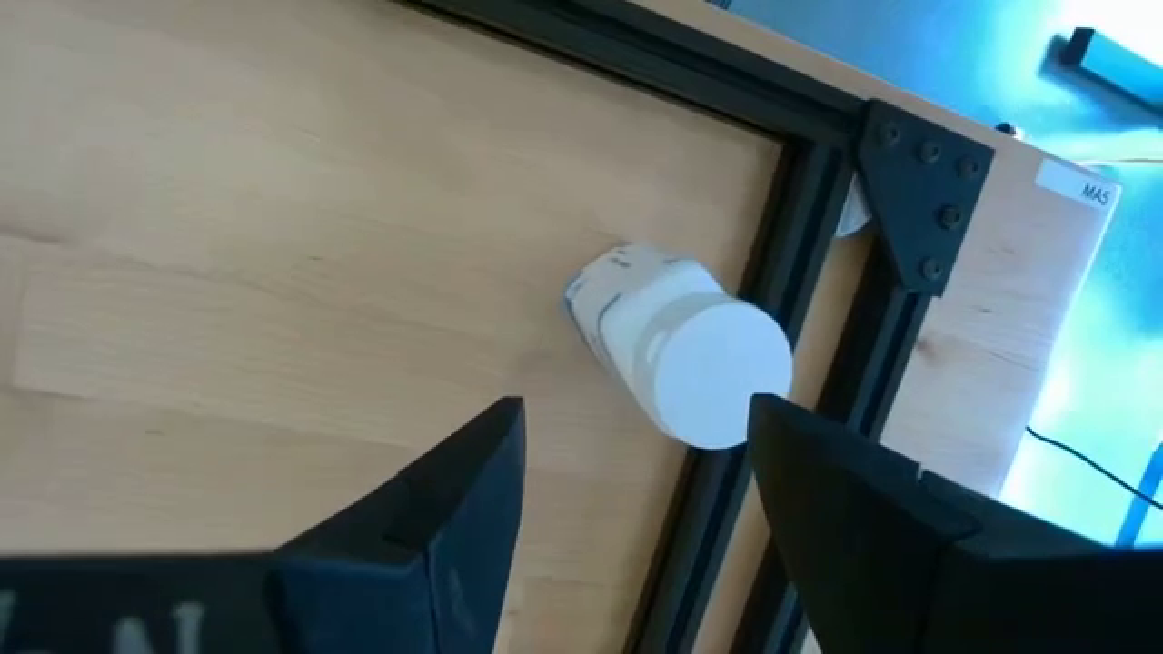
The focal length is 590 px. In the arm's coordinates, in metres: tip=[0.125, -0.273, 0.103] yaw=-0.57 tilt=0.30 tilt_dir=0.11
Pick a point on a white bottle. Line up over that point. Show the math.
White bottle: at (696, 351)
Spot straight below the gripper: (538, 322)
Gap right in the picture ≈ 0.028 m
Gap up in the picture ≈ 0.005 m, ignoring height (the point only appears below the landing spot because of the viewpoint)
Picture right, in the arm's axes = (cos(yaw), sin(yaw)) = (cos(-0.57), sin(-0.57)) = (0.842, -0.540)
Picture up, in the arm's axes = (-sin(yaw), cos(yaw)) = (0.540, 0.842)
Move = gap right × picture right + gap up × picture up = 0.028 × (0.842, -0.540) + 0.005 × (0.540, 0.842) = (0.026, -0.011) m
Goal = tip + move = (0.125, -0.273) + (0.026, -0.011) = (0.151, -0.284) m
Distance to move = √(0.026² + (-0.011)²) = 0.028 m
Lined up before moving (within 0.02 m)? 0.028 ≥ 0.02, so no
